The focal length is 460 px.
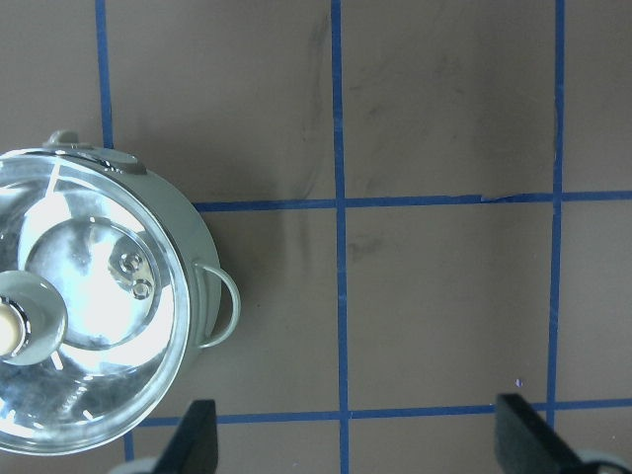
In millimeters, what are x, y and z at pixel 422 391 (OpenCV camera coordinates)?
(114, 179, 519)

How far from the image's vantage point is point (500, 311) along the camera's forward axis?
1.679ft

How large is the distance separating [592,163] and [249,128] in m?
0.374

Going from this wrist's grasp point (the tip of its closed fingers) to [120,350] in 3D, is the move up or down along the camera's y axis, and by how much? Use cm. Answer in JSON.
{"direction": "down", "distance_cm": 5.1}

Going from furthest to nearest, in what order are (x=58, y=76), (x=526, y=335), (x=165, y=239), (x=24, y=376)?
(x=526, y=335)
(x=58, y=76)
(x=24, y=376)
(x=165, y=239)

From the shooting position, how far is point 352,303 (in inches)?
19.93

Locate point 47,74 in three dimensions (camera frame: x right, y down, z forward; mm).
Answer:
(-285, -166, 472)

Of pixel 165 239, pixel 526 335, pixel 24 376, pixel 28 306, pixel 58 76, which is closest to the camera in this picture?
pixel 28 306

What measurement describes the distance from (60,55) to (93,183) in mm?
201

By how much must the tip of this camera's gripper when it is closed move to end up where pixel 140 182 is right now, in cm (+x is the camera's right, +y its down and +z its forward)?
(-16.6, -10.4, 23.0)

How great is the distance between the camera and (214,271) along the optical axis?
1.248ft

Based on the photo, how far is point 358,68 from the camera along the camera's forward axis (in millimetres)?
481

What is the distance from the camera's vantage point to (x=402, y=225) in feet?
1.637

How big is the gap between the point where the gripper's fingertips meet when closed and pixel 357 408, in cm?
38.6

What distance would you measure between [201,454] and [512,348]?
46.6 cm

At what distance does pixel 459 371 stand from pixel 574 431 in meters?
0.156

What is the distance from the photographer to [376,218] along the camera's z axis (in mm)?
497

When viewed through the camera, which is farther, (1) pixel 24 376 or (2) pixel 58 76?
(2) pixel 58 76

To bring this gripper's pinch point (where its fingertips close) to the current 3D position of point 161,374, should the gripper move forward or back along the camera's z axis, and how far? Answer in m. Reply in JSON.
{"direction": "forward", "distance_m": 0.215}

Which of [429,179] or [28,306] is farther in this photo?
[429,179]

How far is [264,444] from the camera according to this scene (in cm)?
52.0

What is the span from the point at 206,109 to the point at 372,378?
0.347m

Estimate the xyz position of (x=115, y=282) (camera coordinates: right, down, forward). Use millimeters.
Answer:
(-201, 48, 443)

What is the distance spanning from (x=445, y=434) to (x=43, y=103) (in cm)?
57.0

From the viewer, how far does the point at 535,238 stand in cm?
50.4

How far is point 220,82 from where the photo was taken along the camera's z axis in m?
0.478

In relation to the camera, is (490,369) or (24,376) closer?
(24,376)
